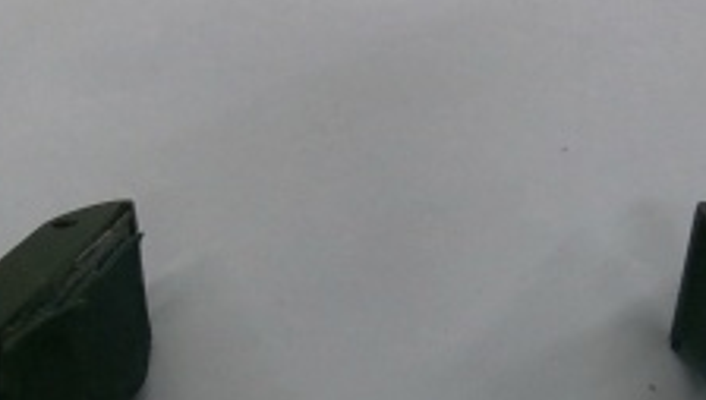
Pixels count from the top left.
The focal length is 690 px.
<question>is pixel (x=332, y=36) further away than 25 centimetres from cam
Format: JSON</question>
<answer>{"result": false}</answer>
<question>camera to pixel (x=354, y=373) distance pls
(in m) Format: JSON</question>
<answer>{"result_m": 0.102}</answer>
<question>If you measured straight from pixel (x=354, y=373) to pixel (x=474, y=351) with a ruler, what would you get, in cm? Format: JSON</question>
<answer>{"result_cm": 1.9}</answer>
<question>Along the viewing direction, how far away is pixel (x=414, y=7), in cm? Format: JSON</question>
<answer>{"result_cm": 13.8}</answer>
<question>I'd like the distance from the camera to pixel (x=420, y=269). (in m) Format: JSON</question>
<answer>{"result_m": 0.110}</answer>
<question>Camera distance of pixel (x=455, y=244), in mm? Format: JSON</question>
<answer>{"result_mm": 112}</answer>
